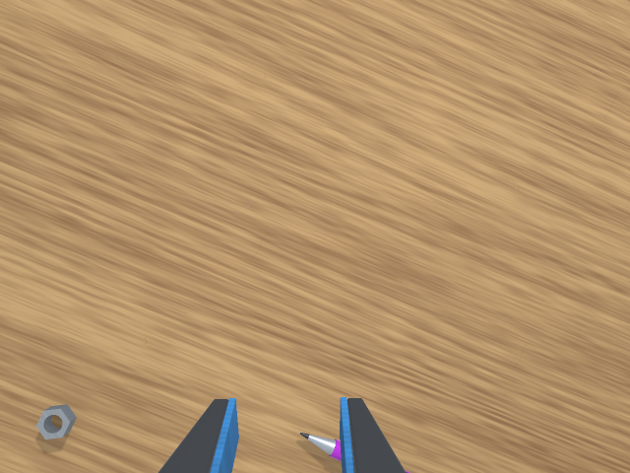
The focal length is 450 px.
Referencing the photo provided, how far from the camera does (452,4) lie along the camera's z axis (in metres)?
0.299

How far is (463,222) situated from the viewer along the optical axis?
289 mm

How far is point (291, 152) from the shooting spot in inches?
11.16

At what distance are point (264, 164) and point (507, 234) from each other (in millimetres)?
163

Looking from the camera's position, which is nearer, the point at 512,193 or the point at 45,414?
the point at 45,414

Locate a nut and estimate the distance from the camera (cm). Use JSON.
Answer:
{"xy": [48, 426], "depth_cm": 25.7}

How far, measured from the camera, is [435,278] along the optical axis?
0.934ft

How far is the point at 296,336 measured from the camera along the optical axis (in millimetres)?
275

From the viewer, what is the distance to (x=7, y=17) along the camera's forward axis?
0.276m

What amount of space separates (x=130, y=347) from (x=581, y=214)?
0.299 meters

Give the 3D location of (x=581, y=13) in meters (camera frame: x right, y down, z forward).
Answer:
(0.182, -0.152, 0.306)

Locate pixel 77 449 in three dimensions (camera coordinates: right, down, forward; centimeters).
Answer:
(-13.9, 12.4, 26.1)

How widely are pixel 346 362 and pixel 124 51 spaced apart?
237mm

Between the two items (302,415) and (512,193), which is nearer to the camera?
(302,415)

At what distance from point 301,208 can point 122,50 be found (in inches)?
5.87

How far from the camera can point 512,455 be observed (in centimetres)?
28.0

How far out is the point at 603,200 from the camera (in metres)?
0.297
